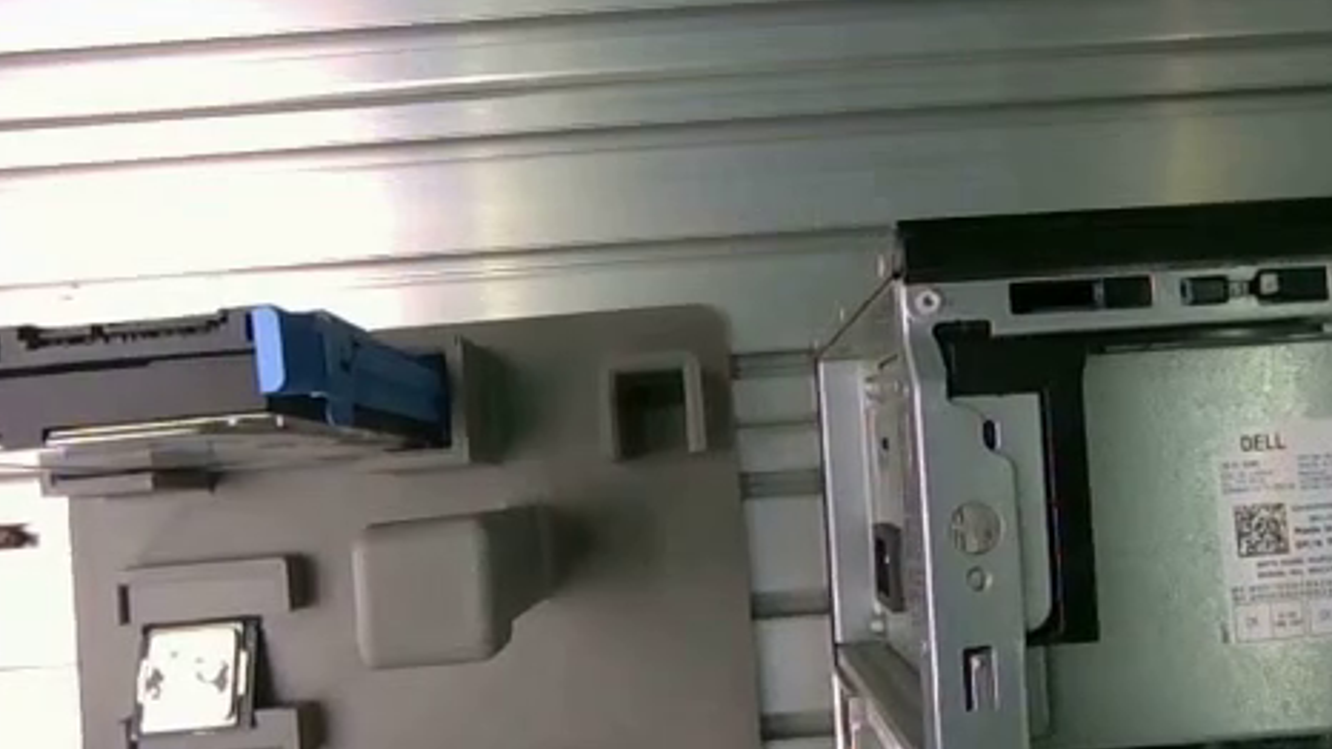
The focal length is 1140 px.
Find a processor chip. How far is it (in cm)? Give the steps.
Position in the image: (195, 664)
Opposite edges: (138, 682), (246, 675)
Size in the image = √((246 - 138)² + (682 - 675)²) = 108 px
Physical size ≈ 3.4 cm
Depth = focal length × physical size / size in the image = 1140 × 3.4 / 108 = 35.9 cm
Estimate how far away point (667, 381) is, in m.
0.344
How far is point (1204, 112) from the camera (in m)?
0.382
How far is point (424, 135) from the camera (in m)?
0.378
